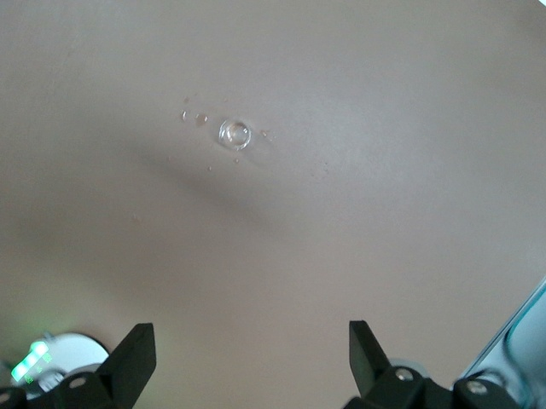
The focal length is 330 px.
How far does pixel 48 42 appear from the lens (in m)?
0.564

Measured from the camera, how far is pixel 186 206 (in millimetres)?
622

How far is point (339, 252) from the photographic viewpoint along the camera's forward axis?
2.109ft

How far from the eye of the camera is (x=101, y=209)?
623 mm

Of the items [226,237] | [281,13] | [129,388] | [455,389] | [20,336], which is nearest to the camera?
[455,389]

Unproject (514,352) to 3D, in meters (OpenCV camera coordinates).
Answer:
(0.505, 0.309, 0.690)

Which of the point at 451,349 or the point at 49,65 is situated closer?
the point at 49,65

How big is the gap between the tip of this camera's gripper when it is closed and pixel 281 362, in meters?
0.593

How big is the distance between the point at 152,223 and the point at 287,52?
399 millimetres

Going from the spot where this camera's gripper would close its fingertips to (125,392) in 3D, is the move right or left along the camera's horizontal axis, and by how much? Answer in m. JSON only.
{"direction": "left", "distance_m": 0.044}

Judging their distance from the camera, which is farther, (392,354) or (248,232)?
(392,354)

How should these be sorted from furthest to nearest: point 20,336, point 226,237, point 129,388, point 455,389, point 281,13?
point 20,336 → point 226,237 → point 281,13 → point 129,388 → point 455,389

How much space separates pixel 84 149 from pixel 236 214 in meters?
0.303

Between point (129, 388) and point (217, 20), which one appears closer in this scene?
point (129, 388)

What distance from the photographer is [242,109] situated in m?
0.586

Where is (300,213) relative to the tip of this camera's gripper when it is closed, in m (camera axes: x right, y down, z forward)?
(0.060, -0.045, 0.462)

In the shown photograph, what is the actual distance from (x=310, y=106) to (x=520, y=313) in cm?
59.9

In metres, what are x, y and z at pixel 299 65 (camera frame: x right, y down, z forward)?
(0.044, -0.245, 0.571)

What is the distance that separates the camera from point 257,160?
0.605 metres

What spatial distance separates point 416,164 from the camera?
2.002 ft

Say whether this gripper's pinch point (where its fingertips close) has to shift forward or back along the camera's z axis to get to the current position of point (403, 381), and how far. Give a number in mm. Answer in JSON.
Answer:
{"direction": "back", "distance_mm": 63}

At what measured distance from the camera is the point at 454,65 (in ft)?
1.887

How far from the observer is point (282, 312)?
66.7 centimetres

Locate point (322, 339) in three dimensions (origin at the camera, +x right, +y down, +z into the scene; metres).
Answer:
(0.098, 0.277, 0.680)

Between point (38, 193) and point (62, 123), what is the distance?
0.468 feet

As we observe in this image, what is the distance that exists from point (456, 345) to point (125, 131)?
0.784 meters

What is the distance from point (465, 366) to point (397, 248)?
0.313 m
